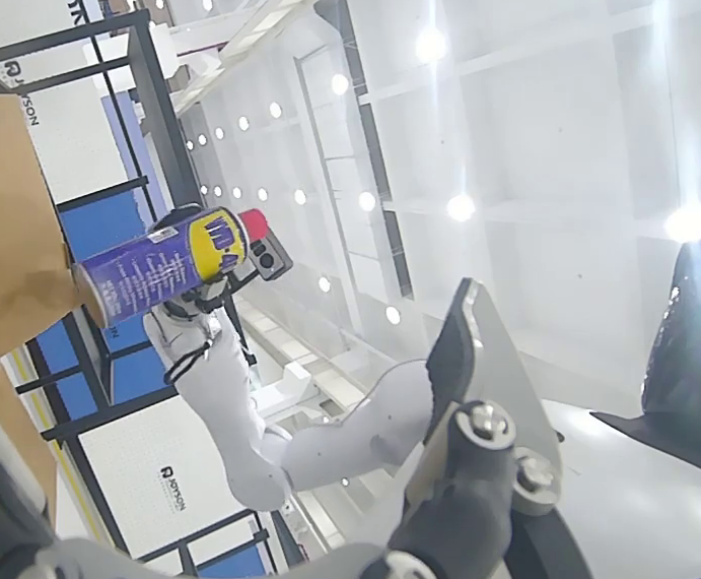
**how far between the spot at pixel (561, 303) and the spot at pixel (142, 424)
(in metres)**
The distance separating the spot at pixel (561, 303) and the spot at pixel (142, 424) is roughly 3.93 m.

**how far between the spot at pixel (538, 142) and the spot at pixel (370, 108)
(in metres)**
The distance separating the spot at pixel (538, 142) and the spot at pixel (370, 108) is roughly 2.09 m.

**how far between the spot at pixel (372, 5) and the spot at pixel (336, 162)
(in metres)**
The distance separating the spot at pixel (372, 5) and the spot at pixel (336, 162) is roughly 1.94 m.

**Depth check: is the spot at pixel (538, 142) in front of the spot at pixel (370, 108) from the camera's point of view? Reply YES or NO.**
YES

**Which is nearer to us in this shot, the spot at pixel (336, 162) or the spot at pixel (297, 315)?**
Out of the spot at pixel (336, 162) and the spot at pixel (297, 315), closest to the camera is the spot at pixel (336, 162).

